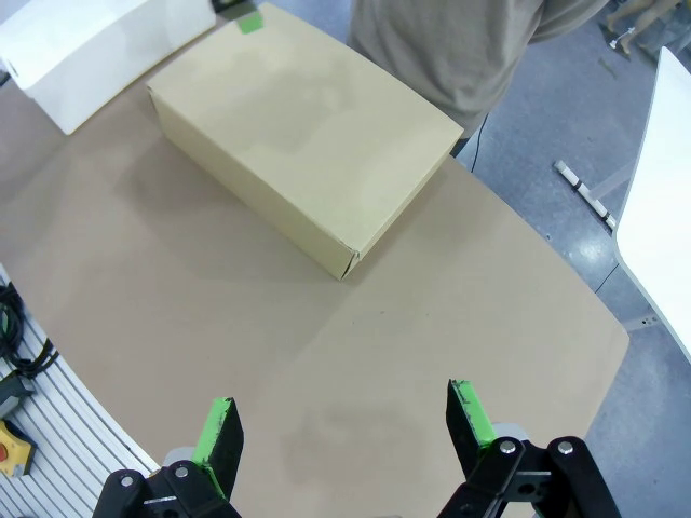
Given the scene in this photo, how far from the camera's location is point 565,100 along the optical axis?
184.6 cm

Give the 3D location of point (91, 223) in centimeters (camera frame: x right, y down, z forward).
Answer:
(-35.6, -6.0, 47.5)

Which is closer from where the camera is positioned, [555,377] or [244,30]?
[244,30]

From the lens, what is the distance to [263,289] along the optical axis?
486mm

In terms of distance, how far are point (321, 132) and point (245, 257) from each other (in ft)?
0.61

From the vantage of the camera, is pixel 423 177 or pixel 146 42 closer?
pixel 423 177

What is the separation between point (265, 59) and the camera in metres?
0.44

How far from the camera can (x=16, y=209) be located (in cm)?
46.2

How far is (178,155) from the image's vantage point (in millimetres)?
517

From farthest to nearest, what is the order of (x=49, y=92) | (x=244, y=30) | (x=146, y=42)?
1. (x=146, y=42)
2. (x=49, y=92)
3. (x=244, y=30)

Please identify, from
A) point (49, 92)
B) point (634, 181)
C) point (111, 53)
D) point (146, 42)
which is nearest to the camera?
point (49, 92)

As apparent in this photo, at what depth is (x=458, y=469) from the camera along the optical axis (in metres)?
0.46

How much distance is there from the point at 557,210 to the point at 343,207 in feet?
5.23

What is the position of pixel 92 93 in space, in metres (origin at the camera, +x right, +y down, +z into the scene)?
(-0.388, -0.267, 0.480)

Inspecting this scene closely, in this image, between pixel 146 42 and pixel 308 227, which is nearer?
pixel 308 227

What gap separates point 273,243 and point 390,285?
0.16 metres

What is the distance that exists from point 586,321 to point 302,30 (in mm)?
595

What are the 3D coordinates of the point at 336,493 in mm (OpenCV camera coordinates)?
(-9, 280, 432)

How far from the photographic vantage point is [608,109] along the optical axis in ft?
6.23

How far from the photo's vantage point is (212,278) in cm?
48.0

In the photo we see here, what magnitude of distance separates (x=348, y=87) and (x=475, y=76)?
27.2 cm

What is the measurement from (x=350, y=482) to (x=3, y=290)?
675mm

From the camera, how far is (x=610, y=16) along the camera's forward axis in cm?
207.6
